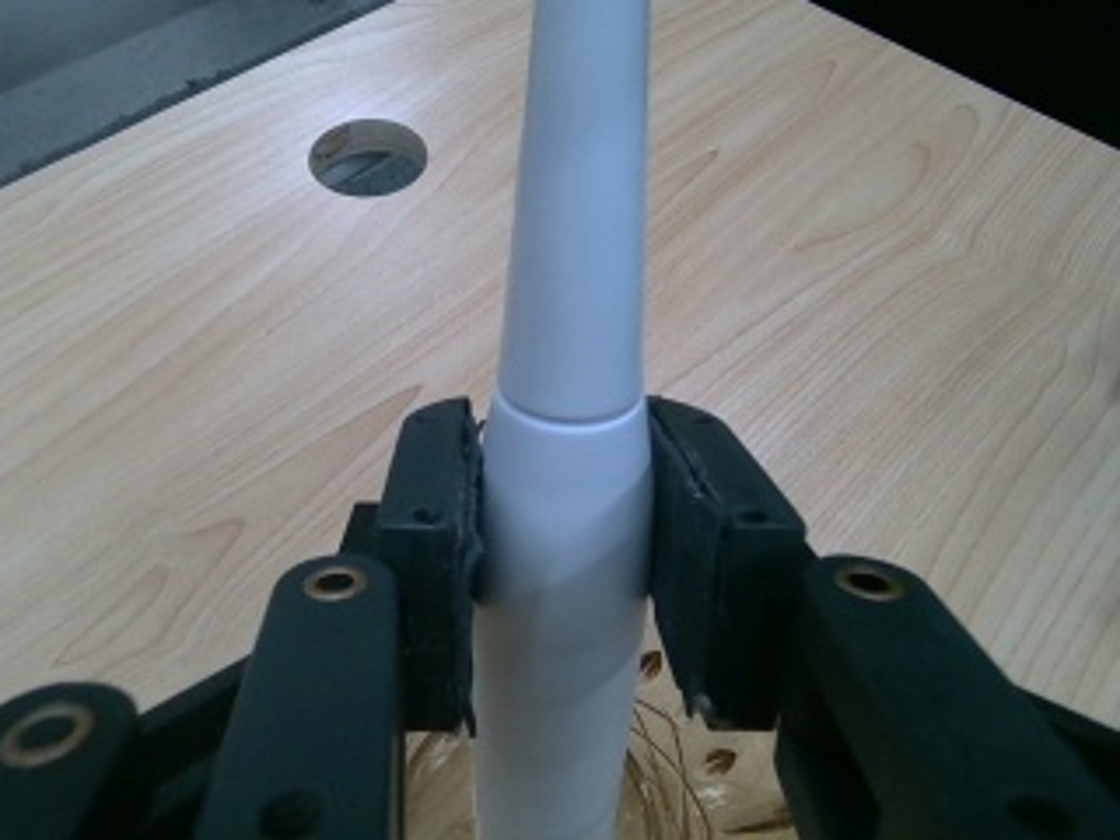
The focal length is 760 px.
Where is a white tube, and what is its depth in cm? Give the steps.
Location: (558, 617)
Endpoints: (492, 416), (646, 423)
Size in the image = sqrt((646 - 492)^2 + (423 - 416)^2) = 154 px
Actual size: about 1.8 cm
Distance = focal length * actual size / size in the image = 760 * 1.8 / 154 = 8.9 cm
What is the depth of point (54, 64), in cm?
133.8
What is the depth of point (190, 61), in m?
1.353
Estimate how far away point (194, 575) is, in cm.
22.0
